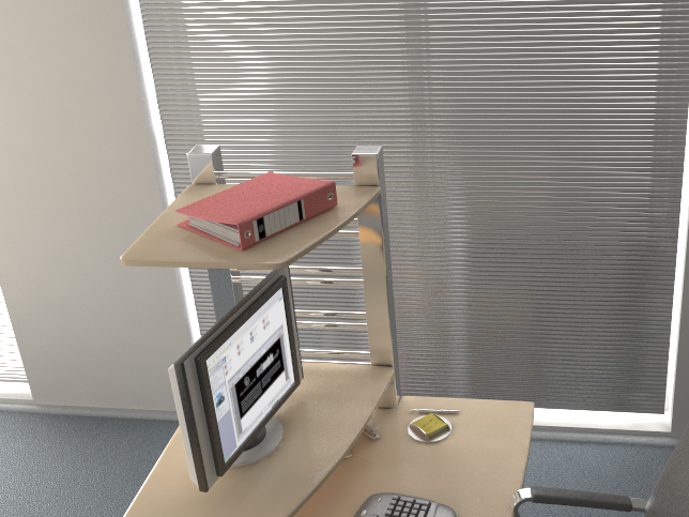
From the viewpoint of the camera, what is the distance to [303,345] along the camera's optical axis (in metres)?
4.03

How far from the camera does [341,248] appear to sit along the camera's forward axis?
12.4 ft

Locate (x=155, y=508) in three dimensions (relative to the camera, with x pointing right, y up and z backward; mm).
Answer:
(-464, -618, -2378)

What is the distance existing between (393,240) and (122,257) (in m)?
1.56

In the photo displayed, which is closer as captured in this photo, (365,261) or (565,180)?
(365,261)

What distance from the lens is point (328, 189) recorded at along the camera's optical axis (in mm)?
2444

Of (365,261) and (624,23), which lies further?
(624,23)

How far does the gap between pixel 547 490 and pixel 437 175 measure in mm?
1438

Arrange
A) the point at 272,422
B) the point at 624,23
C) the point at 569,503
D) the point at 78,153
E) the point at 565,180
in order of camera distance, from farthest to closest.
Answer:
the point at 78,153, the point at 565,180, the point at 624,23, the point at 272,422, the point at 569,503

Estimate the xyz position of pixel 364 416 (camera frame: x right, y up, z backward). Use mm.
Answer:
(56, -440, -2633)

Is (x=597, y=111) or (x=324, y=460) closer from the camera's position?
(x=324, y=460)

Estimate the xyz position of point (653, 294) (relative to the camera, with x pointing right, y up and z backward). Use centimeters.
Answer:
(118, -14, -356)

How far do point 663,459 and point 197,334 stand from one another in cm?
201

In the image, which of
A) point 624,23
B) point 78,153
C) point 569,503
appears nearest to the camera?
point 569,503

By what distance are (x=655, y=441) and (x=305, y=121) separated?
74.3 inches

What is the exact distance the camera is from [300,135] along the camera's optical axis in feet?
11.8

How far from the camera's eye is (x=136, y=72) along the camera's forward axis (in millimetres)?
3548

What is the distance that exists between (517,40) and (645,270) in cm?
100

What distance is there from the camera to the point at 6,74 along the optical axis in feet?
12.0

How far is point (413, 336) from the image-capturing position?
12.8 ft

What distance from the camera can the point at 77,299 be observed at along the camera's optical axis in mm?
4088

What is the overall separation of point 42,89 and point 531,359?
216 cm

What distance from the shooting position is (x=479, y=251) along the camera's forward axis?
143 inches
